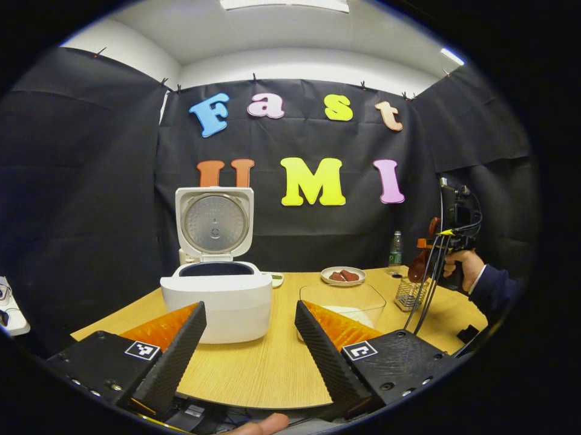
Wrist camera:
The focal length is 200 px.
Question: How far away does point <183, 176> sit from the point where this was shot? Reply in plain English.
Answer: Point <183, 176> appears at a camera distance of 0.892 meters.

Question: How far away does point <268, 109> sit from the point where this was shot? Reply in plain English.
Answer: Point <268, 109> appears at a camera distance of 0.946 meters.

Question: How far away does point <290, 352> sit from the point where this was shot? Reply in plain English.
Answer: Point <290, 352> appears at a camera distance of 0.300 meters.

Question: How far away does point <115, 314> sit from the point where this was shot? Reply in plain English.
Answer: Point <115, 314> appears at a camera distance of 0.289 meters.

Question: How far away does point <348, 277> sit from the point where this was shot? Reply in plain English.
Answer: Point <348, 277> appears at a camera distance of 0.727 meters.

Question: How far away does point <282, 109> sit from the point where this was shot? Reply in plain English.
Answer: Point <282, 109> appears at a camera distance of 0.951 meters.

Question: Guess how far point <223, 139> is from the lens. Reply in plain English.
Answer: In camera coordinates, point <223, 139> has a depth of 0.927 meters.

